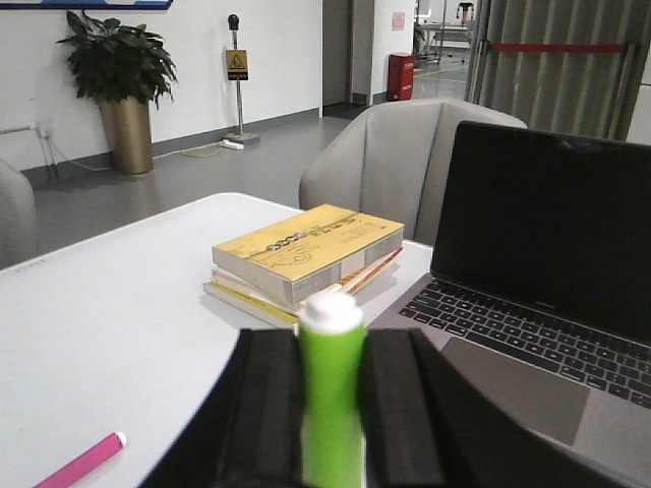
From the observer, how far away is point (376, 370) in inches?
3.88

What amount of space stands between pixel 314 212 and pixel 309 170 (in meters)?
0.35

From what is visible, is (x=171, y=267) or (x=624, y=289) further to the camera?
(x=171, y=267)

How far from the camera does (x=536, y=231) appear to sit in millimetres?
590

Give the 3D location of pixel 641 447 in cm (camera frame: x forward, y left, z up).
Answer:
(41.3, -26.2, -17.7)

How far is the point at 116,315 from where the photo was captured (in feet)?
1.94

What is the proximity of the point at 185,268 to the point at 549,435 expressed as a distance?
1.589 feet

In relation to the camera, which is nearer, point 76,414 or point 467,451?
point 467,451

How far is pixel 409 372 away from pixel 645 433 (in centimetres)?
44.1

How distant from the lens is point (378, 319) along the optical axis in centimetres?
57.2

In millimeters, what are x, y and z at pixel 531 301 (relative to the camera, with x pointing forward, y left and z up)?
(610, -253, -84)

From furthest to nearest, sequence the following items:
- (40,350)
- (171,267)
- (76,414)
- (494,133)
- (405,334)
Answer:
(171,267)
(494,133)
(40,350)
(76,414)
(405,334)

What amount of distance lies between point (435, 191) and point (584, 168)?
1.682 feet

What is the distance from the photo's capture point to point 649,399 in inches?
18.32

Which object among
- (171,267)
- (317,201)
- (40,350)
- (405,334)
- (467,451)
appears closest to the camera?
(467,451)

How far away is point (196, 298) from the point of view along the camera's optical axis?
62.9 cm

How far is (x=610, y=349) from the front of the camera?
21.00 inches

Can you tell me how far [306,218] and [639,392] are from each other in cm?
43.3

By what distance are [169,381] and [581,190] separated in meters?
0.48

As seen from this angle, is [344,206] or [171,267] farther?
[344,206]

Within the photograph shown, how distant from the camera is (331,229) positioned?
66.6 cm

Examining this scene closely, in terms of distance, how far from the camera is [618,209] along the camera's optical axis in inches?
21.12

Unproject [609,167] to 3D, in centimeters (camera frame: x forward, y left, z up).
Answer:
(53.1, -30.2, 6.8)
